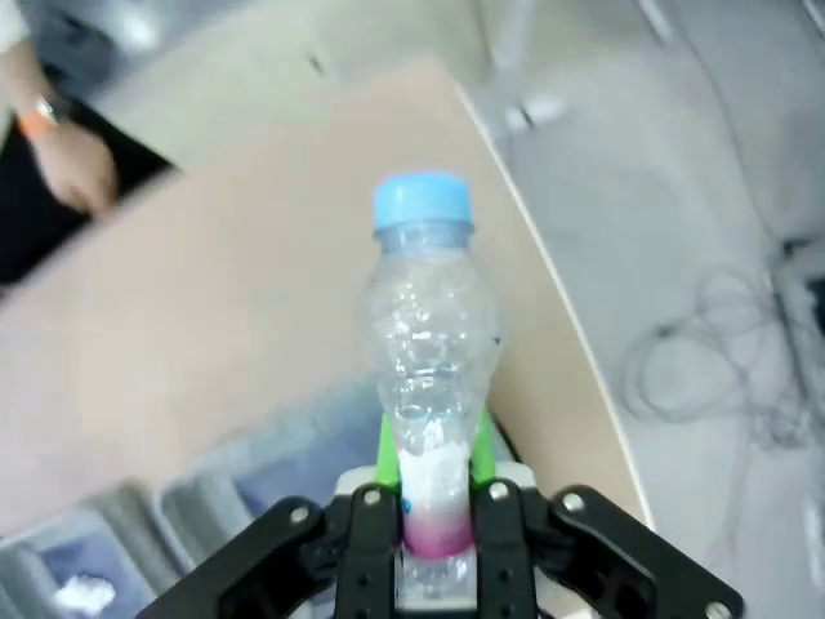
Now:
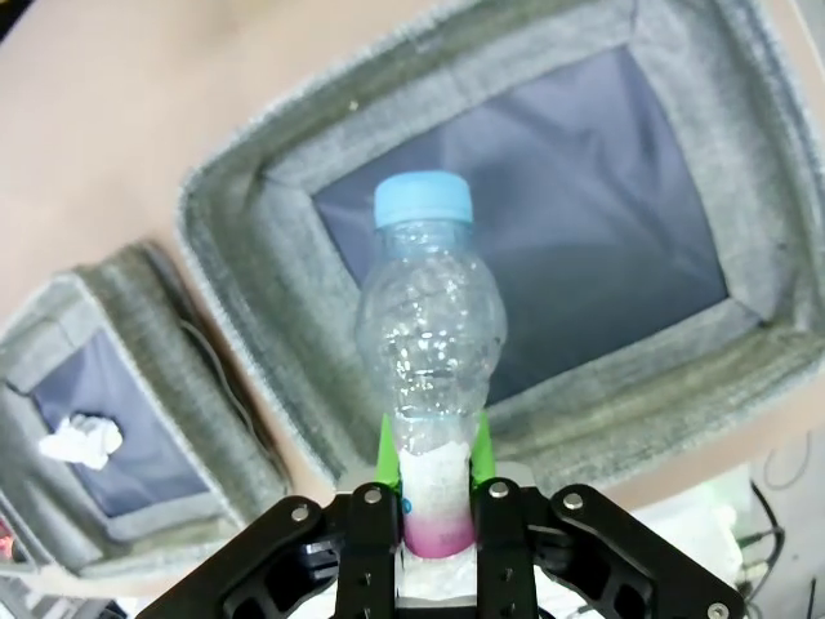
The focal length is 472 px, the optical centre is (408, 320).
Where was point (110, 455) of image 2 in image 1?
[105, 604]
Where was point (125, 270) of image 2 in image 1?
[122, 506]
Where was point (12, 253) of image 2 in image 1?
[29, 455]
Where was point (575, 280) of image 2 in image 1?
hidden
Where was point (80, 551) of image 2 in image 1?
out of view
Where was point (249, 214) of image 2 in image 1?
[196, 488]
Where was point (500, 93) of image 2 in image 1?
[339, 427]
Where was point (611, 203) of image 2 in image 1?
hidden
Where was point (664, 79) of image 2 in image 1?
hidden
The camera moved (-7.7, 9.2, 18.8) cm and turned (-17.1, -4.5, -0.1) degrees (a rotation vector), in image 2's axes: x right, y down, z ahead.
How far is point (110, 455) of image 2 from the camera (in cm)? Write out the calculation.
Same point in image 1: (105, 604)
Lens distortion: too large to triangulate
Estimated depth ~ 35.8 cm
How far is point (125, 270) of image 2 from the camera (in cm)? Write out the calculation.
Same point in image 1: (122, 506)
Lens distortion: too large to triangulate
Estimated depth ~ 25.2 cm
